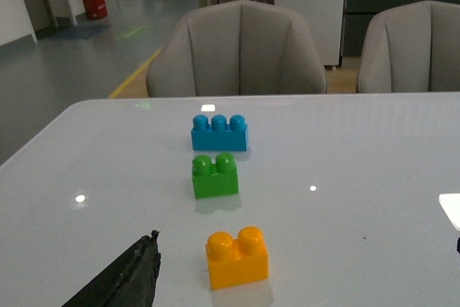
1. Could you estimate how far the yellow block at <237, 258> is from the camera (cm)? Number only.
38.2
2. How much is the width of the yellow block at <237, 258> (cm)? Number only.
6.4
